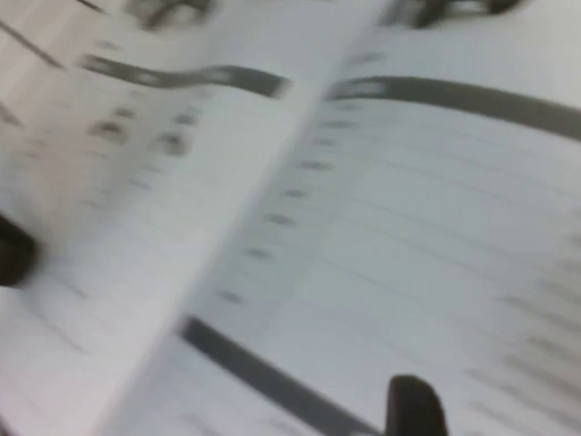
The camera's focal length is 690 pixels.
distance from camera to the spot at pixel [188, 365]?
The spot at pixel [188, 365] sits 221 mm from the camera.
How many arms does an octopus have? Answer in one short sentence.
An octopus has eight arms.
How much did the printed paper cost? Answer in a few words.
Can't tell from the photo
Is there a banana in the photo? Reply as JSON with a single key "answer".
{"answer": "no"}
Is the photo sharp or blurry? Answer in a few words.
Quite blurry
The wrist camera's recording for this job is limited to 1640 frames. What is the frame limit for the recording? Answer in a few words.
1640 frames
